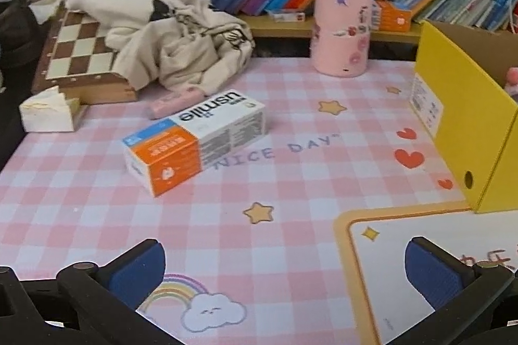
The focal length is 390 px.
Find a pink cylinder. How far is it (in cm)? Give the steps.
Pixel: (342, 18)
Endpoints: (313, 16), (372, 21)
Span in pixels = √((372 - 313)² + (21 - 16)²) = 59 px
True span ≈ 8.4 cm
Distance = focal length × true span / span in pixels = 390 × 8.4 / 59 = 55.5 cm
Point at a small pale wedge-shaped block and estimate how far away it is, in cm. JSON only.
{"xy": [48, 112], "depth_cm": 41.5}
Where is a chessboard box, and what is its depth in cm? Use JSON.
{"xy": [76, 60], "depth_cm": 45.9}
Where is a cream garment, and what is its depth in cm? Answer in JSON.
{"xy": [161, 33], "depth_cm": 47.5}
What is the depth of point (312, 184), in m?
0.375
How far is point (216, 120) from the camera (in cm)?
38.7
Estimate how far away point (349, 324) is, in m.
0.255
